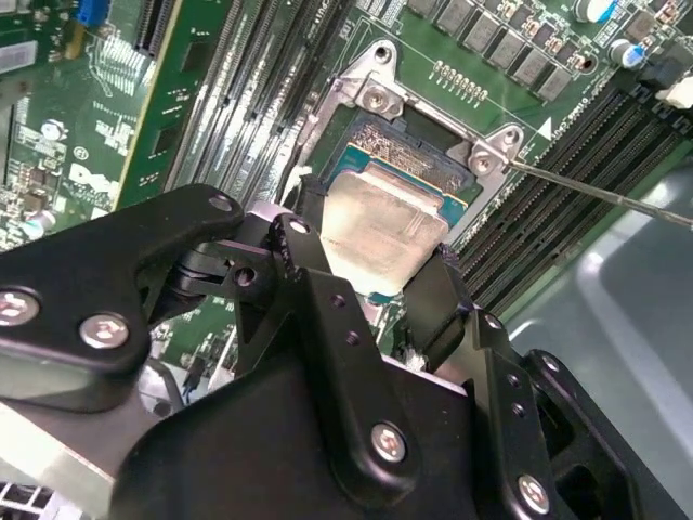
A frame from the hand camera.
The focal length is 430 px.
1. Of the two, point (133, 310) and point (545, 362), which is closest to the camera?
point (133, 310)
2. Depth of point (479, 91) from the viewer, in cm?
15
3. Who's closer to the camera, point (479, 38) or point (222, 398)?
point (222, 398)
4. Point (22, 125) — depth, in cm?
16
